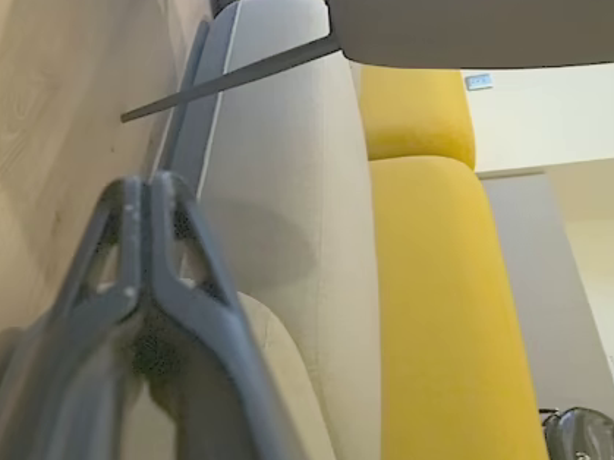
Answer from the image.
deeper object, the point at <309, 10> vs the point at <563, 325>	the point at <563, 325>
deeper object, the point at <575, 100> vs the point at <336, 388>	the point at <575, 100>
deeper object, the point at <607, 328> vs the point at <435, 50>	the point at <607, 328>
the point at <336, 388> ↔ the point at <435, 50> distance	0.52m
the point at <526, 202> range from camera	2.56m
Euclidean distance the point at <526, 202> to the point at <575, 100>	0.49m
